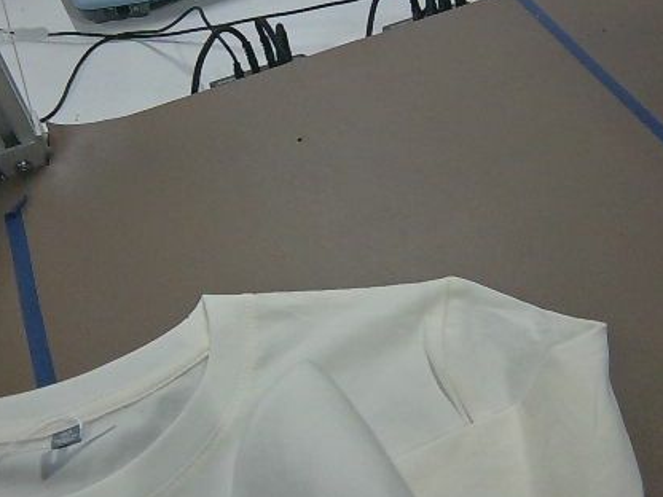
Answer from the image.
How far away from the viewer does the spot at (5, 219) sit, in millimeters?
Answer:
~467 millimeters
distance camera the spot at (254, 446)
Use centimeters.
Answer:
~27.4 centimeters
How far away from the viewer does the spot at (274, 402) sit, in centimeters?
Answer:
~27.1 centimeters
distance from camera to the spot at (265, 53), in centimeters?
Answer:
~63.1 centimeters
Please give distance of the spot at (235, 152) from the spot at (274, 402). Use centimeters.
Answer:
~25.4 centimeters
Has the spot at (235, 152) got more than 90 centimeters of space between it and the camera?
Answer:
no
